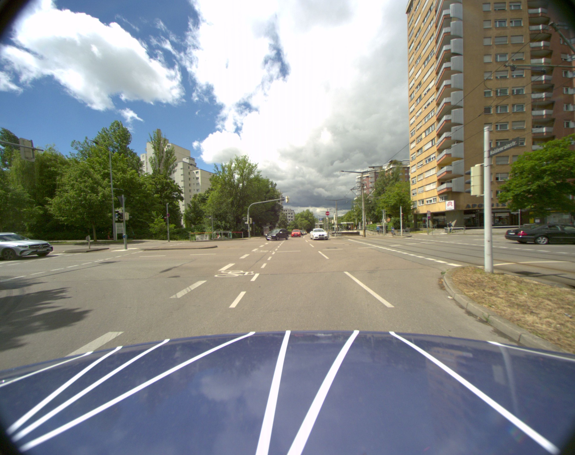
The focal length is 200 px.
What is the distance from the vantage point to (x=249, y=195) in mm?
37535

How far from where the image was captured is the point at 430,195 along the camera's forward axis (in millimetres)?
40682

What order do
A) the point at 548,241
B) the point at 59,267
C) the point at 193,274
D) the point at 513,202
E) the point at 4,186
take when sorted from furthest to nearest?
1. the point at 513,202
2. the point at 4,186
3. the point at 548,241
4. the point at 59,267
5. the point at 193,274

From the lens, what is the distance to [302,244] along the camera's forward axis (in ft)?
60.8

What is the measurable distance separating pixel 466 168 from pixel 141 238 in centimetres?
5116

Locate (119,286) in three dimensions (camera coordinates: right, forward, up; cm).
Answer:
(-538, 642, -179)

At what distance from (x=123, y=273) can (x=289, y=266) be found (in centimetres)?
681

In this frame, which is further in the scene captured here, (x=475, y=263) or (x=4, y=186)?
(x=4, y=186)

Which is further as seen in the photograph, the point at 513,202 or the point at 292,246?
the point at 513,202

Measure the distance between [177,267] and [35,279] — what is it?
16.1ft

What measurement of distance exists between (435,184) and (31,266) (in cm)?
5164

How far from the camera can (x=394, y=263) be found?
28.9ft

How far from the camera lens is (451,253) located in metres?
11.1

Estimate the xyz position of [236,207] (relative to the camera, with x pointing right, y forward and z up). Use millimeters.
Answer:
(-10257, 39887, 4368)

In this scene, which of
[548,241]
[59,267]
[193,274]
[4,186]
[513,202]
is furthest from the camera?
[513,202]

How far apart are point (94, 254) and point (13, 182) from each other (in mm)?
24786

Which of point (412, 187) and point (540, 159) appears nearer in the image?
point (540, 159)

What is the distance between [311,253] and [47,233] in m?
35.0

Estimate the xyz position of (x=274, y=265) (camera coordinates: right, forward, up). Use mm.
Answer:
(-644, 9162, -1611)

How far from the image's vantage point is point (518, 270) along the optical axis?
6779 mm

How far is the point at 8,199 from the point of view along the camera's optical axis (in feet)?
67.6

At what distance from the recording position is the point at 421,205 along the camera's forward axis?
1750 inches

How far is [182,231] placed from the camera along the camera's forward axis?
4294 cm
